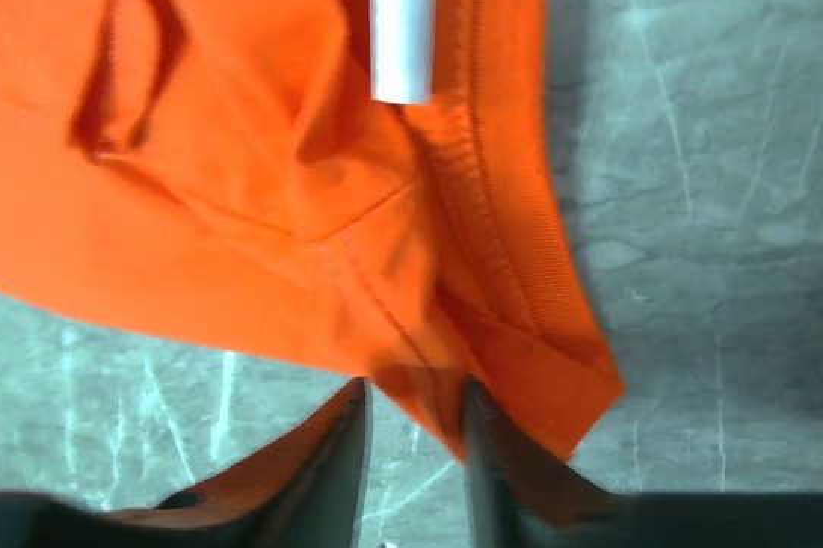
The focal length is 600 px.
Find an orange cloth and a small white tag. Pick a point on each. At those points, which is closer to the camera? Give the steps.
Orange cloth: at (174, 163), depth ≈ 16.9 cm
Small white tag: at (409, 9), depth ≈ 10.8 cm
Compare the depths: 10.8 < 16.9
Closer to the camera: small white tag
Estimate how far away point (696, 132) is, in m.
0.137
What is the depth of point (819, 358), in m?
0.146
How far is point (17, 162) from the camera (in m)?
0.196
